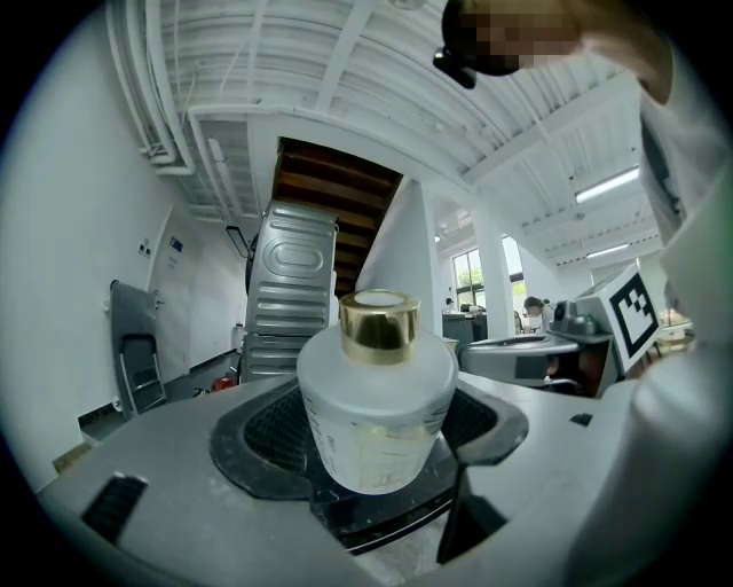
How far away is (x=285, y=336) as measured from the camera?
875 millimetres

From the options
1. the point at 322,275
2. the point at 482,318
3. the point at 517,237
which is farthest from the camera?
the point at 517,237

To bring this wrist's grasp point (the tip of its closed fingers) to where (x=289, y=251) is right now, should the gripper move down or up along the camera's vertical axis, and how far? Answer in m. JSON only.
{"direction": "up", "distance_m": 0.288}

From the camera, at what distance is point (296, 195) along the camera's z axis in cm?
158.3

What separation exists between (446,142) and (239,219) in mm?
2746

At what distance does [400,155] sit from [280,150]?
105.2 centimetres

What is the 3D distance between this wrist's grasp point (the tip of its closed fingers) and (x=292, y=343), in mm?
916

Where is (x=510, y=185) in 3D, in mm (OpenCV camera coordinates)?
(1760, -1331, 1596)

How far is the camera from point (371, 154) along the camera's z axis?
1.252m

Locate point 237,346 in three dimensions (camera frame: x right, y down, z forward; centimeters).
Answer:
(-367.0, 154.7, 401.0)

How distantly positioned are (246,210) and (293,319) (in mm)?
2218

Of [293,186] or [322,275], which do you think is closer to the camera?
[322,275]

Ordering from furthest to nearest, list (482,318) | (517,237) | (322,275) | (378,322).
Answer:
(517,237), (482,318), (322,275), (378,322)

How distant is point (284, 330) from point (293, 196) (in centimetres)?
145.3

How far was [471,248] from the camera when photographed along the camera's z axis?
6.079 metres

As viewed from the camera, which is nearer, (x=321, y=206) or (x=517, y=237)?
(x=321, y=206)

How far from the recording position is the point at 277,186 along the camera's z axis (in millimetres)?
1409

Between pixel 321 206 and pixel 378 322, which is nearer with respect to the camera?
pixel 378 322

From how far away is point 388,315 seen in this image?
2.45 inches

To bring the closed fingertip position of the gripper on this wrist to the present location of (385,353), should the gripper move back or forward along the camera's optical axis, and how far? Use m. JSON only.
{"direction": "back", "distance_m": 0.046}

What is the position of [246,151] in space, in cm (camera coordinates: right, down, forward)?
(-126.6, -144.4, 126.4)

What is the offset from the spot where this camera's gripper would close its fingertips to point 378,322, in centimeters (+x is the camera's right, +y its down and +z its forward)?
(-0.5, -4.2, -4.8)

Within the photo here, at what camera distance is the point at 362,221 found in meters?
1.952

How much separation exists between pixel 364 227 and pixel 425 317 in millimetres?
1251

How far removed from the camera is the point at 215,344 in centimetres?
273.7

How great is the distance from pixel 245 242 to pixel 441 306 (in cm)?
309.3

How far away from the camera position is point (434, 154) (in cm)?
138.0
